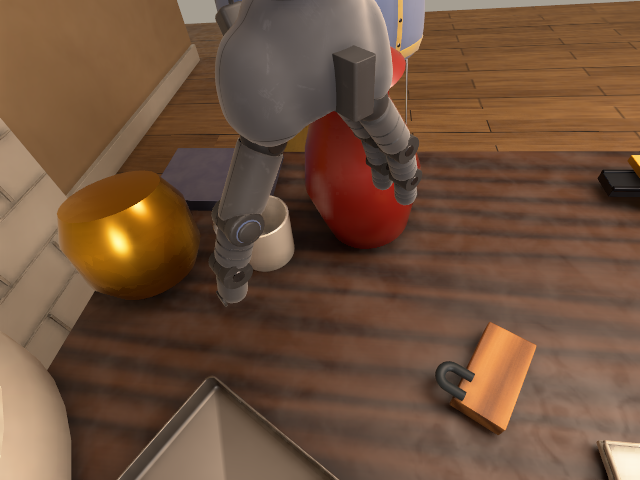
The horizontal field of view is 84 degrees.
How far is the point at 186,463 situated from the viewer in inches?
16.32

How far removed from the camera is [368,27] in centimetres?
19.0

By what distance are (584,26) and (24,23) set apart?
3775 mm

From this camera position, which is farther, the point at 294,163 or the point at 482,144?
the point at 482,144

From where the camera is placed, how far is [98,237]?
17.91 inches

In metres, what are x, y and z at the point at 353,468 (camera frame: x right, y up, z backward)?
(0.038, -0.258, -0.401)

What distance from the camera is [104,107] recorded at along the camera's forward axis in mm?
2019

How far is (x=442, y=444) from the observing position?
0.409 metres

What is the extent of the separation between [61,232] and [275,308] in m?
0.306

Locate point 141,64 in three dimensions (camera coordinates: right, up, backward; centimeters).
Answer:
(-117.0, 115.1, -233.2)

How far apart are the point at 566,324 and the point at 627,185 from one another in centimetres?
30.3

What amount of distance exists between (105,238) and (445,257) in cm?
49.6

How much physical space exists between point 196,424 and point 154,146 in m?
2.170

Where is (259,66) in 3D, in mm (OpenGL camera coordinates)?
(-29, 83, -170)

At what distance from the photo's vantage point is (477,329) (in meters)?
0.496

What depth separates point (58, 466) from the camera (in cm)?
39.2

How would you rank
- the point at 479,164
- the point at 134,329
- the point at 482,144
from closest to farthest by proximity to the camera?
the point at 134,329
the point at 479,164
the point at 482,144

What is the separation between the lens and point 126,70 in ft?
7.188

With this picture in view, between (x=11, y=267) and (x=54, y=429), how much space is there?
84.0 centimetres

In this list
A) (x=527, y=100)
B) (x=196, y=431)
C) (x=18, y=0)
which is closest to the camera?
(x=196, y=431)

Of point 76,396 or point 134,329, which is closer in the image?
point 76,396

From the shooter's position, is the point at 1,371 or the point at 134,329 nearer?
the point at 1,371

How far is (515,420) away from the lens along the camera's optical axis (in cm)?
41.9
